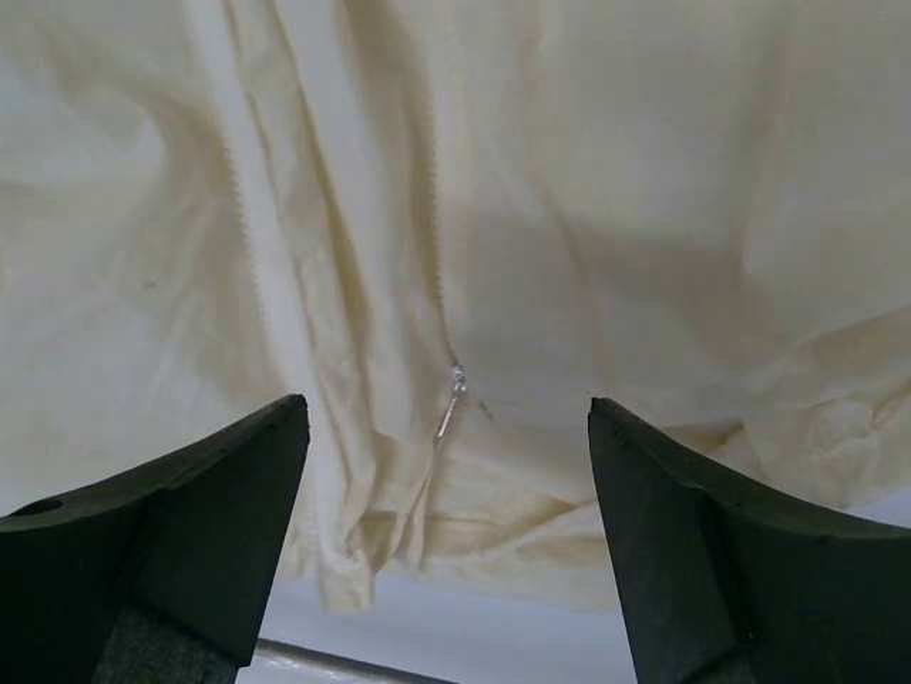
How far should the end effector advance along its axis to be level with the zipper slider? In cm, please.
In the pointing direction, the distance still to close between the jaws and the zipper slider is 4.9 cm.
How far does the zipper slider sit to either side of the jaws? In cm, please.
The arm's lateral step to align the jaws with the zipper slider is 0.2 cm right.
